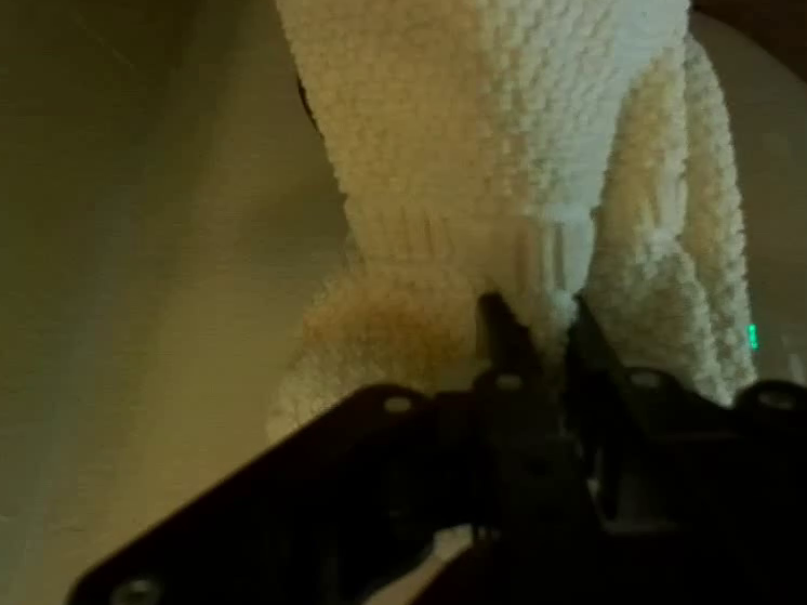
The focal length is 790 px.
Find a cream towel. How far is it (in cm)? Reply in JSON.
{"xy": [506, 74], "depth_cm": 14.5}
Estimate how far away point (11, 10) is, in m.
0.422
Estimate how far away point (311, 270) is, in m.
0.524
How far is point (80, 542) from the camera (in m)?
0.452
